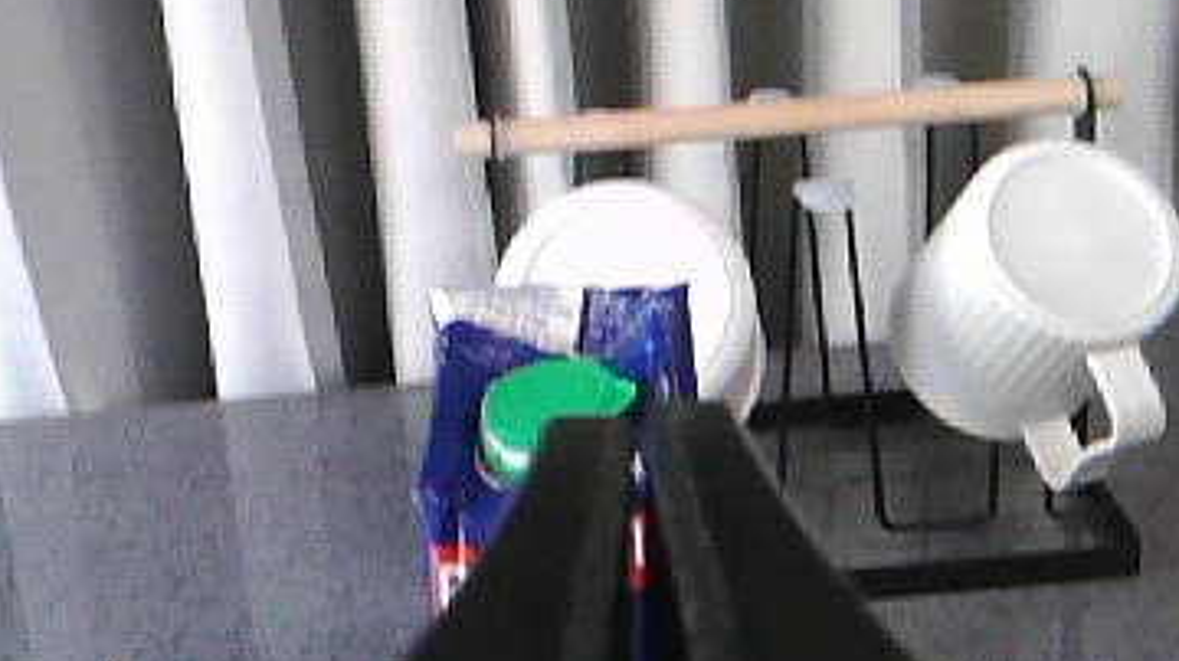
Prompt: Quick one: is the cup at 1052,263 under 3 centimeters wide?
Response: No

